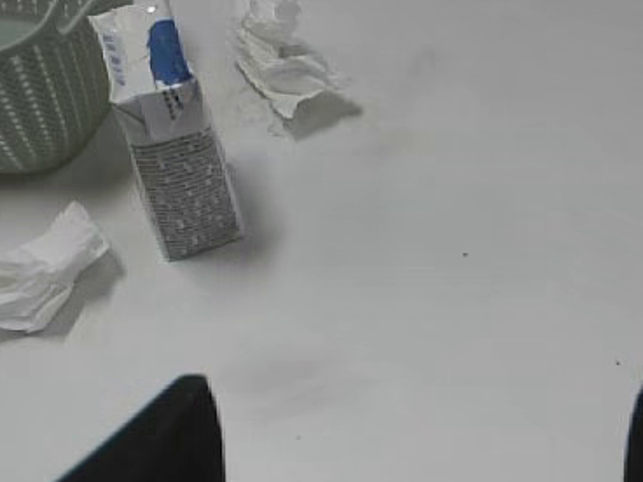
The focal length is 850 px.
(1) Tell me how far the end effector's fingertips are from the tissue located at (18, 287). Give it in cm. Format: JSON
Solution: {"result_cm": 34.7}
